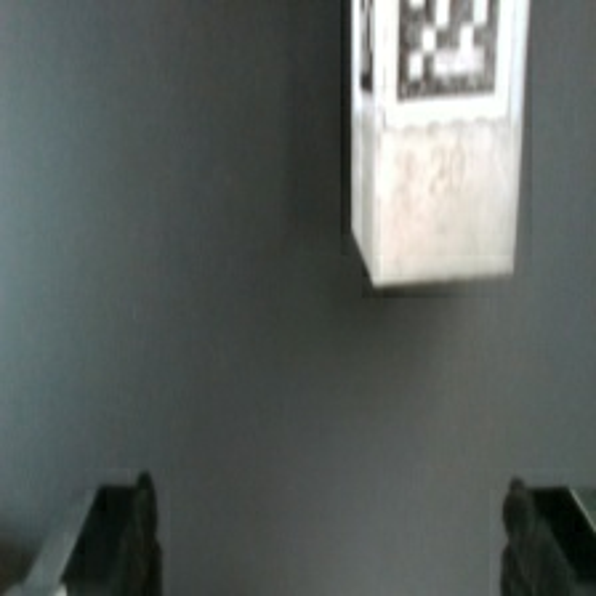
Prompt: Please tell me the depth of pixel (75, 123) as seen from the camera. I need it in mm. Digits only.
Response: 110

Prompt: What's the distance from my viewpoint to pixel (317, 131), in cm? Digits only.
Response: 11.4

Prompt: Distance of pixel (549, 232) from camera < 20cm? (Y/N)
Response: Y.

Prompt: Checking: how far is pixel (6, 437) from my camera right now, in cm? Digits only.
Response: 12.4

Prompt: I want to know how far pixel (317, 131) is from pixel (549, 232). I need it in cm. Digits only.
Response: 6.9

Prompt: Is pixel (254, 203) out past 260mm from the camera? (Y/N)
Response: N.

